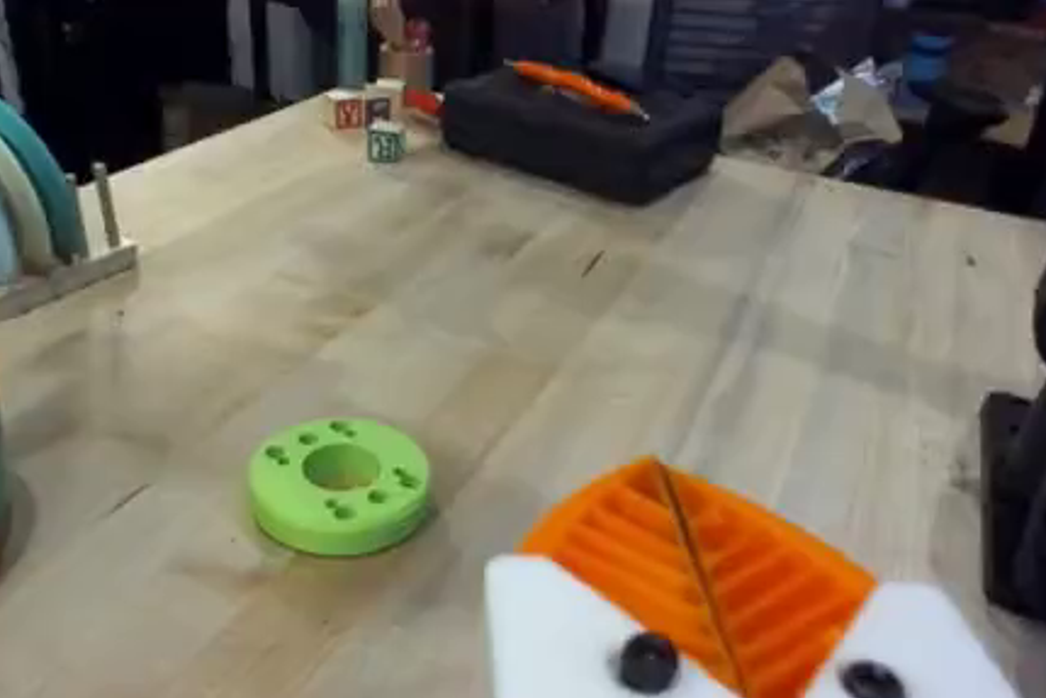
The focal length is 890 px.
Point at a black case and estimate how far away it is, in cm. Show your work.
Location: (516, 122)
Edges: (441, 117), (710, 157)
Span in pixels = √((710 - 441)² + (157 - 117)²) = 272 px
Actual span ≈ 26.4 cm
Distance = focal length · actual span / span in pixels = 890 · 26.4 / 272 = 86.4 cm
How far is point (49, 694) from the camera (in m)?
0.335
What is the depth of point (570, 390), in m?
0.533
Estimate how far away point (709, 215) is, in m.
0.781
